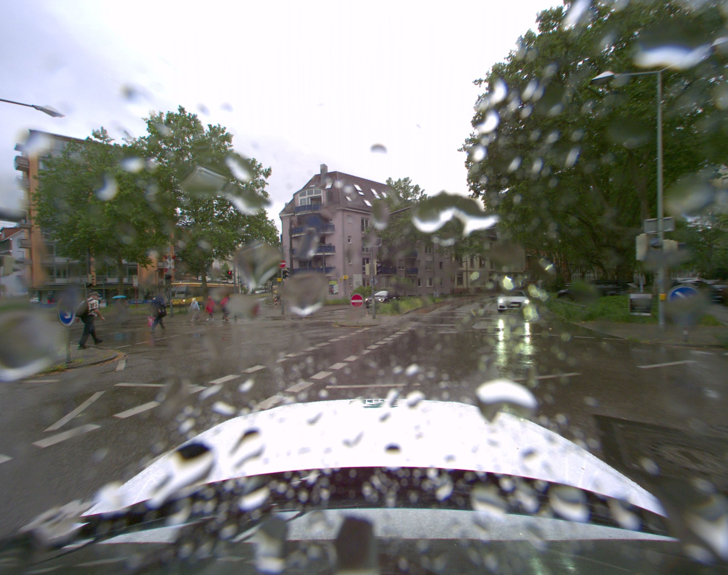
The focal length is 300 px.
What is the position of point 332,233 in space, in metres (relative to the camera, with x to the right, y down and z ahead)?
(-4.06, -7.02, 38.75)

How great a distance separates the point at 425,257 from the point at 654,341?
136 feet

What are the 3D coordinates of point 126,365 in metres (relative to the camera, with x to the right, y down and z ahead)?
(-5.13, 1.67, 6.51)

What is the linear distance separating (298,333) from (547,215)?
96.5 feet

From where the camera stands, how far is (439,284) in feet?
167

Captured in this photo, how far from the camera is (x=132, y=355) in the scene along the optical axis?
25.3 ft

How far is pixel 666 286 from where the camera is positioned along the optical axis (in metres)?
7.77

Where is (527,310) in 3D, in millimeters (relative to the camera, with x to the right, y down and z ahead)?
(10048, 1407, 17880)

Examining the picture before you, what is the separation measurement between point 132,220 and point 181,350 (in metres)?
15.2

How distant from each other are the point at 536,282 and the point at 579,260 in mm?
49985

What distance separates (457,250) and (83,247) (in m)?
45.0

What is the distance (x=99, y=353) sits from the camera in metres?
7.99

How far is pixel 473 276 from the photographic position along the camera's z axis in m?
58.0

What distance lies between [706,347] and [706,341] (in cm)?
15

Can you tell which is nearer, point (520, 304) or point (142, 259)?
point (520, 304)

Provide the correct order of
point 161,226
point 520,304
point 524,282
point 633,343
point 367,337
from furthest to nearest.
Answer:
point 524,282
point 161,226
point 520,304
point 367,337
point 633,343

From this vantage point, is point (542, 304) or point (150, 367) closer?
point (150, 367)

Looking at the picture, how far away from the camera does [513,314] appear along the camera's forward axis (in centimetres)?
1593

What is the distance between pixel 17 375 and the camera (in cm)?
626

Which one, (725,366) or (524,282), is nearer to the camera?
(725,366)

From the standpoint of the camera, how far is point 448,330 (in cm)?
1076

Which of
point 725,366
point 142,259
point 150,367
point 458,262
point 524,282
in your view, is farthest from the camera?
point 524,282

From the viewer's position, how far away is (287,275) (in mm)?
20000
